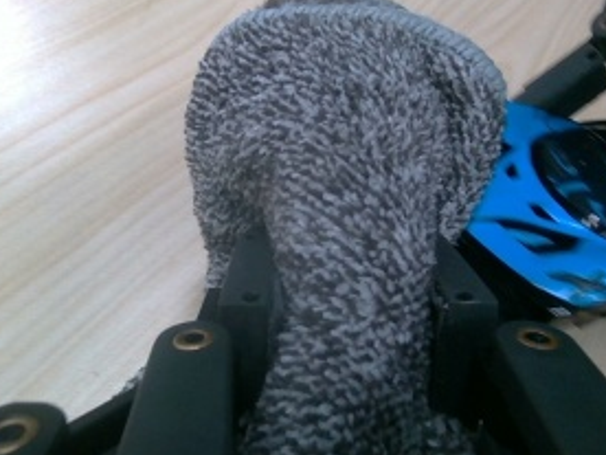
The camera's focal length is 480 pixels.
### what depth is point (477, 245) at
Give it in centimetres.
10.0 centimeters

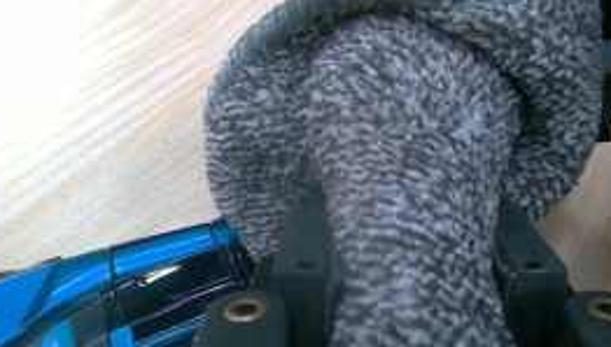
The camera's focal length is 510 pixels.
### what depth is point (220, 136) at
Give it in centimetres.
10.6 centimeters

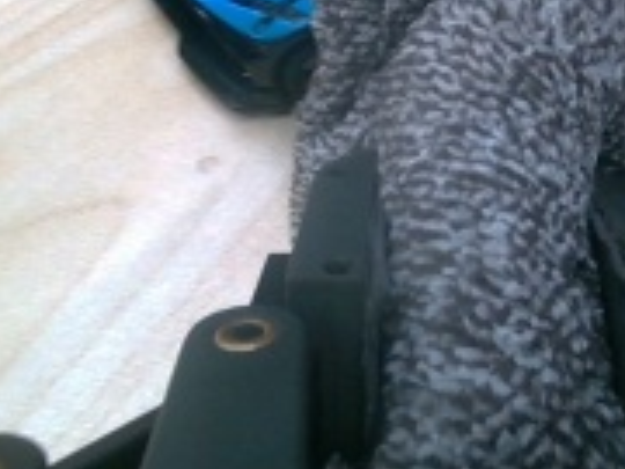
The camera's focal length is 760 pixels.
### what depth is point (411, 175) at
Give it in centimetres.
7.6 centimeters

